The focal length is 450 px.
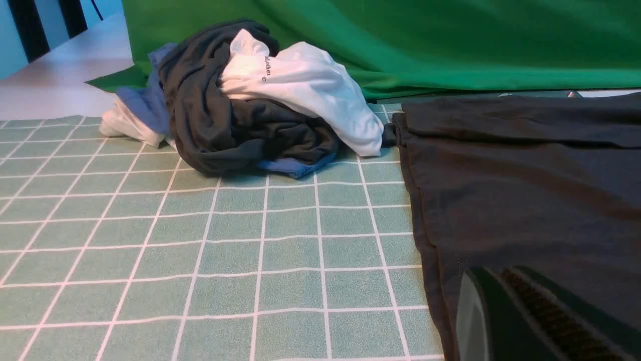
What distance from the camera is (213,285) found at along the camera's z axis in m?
0.329

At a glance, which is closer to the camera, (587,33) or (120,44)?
(587,33)

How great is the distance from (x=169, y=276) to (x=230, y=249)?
0.163ft

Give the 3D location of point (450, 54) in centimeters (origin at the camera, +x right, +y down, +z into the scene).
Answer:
(17.9, -18.3, 63.0)

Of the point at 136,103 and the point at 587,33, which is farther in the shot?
the point at 587,33

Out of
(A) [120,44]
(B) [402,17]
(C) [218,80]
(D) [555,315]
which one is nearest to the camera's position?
(D) [555,315]

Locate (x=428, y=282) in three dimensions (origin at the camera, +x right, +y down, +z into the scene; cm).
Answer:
(7.7, 7.0, 32.8)

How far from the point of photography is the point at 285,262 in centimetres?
34.8

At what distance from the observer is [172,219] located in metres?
0.397

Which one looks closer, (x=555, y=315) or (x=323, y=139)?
(x=555, y=315)

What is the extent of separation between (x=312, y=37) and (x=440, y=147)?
0.820ft

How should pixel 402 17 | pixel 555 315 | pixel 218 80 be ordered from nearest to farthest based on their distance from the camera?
pixel 555 315
pixel 218 80
pixel 402 17

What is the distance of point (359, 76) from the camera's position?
62.1 centimetres

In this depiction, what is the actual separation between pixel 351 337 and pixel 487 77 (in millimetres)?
465

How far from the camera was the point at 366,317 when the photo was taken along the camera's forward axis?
0.302 meters

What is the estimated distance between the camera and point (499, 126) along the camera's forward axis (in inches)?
20.30

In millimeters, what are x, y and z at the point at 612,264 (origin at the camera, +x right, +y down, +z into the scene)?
(213, 58, 334)

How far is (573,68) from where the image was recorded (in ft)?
2.091

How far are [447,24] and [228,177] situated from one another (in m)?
0.369

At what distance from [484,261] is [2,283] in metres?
0.357

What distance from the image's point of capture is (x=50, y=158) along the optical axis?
0.489 metres

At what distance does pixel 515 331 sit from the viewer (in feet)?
0.288

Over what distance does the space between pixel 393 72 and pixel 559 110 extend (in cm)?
21.2
